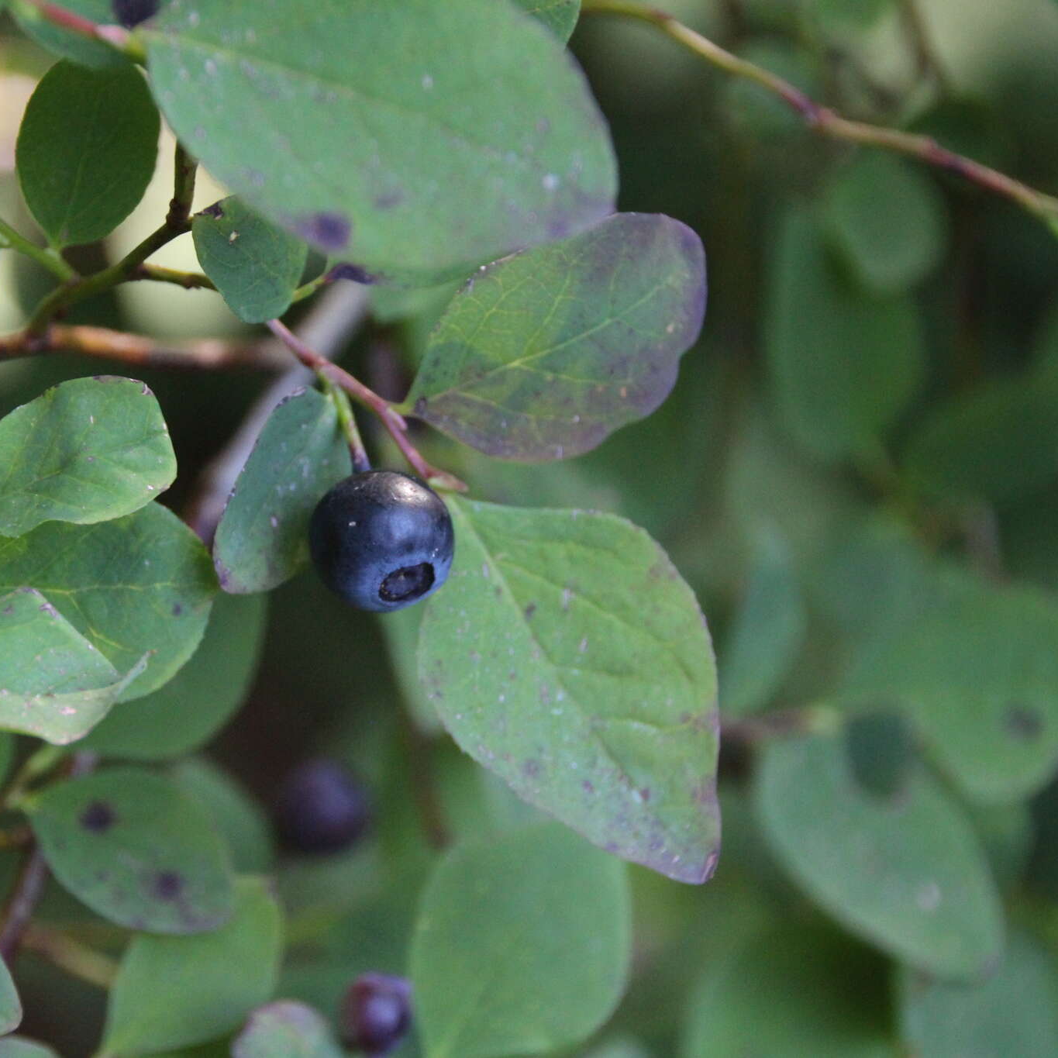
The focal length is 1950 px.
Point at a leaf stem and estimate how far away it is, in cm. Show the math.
Pixel: (370, 403)
Edge pixels: (273, 319), (465, 491)
Apparent size = √((465 − 273)² + (491 − 319)²) = 258 px
True size ≈ 1.6 cm
Depth = focal length × true size ÷ apparent size = 1950 × 1.6 ÷ 258 = 12.1 cm
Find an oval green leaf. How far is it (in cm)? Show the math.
Pixel: (581, 679)
Edge pixels: (470, 501), (705, 879)
Apparent size = √((705 − 470)² + (879 − 501)²) = 445 px
True size ≈ 2.6 cm
Depth = focal length × true size ÷ apparent size = 1950 × 2.6 ÷ 445 = 11.4 cm
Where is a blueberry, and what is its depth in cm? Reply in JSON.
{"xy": [381, 539], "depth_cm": 11.0}
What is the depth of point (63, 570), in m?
0.112
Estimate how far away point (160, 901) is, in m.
0.133
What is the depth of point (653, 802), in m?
0.109
